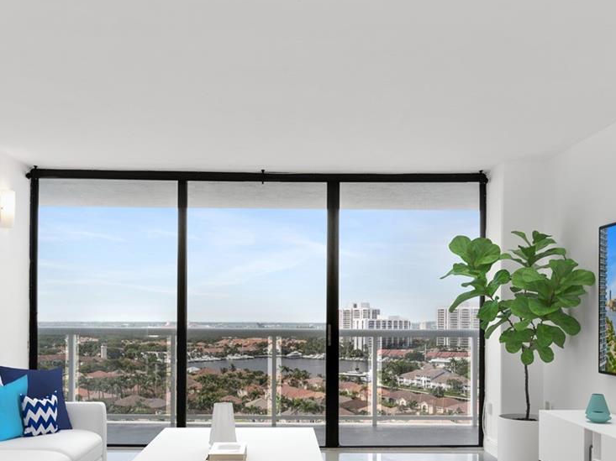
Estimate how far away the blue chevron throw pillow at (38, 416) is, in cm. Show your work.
Opposite edges: (38, 397), (38, 437)
Actual size ≈ 26.3 cm
Size in pixels = 437 − 397 = 40 px
Focal length ≈ 660 px
Depth = focal length × actual size ÷ size in pixels = 660 × 26.3 ÷ 40 = 433.9 cm
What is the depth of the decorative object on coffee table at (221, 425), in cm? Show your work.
Opposite edges: (222, 401), (222, 443)
Actual size ≈ 22.9 cm
Size in pixels = 443 − 401 = 42 px
Depth = focal length × actual size ÷ size in pixels = 660 × 22.9 ÷ 42 = 359.9 cm
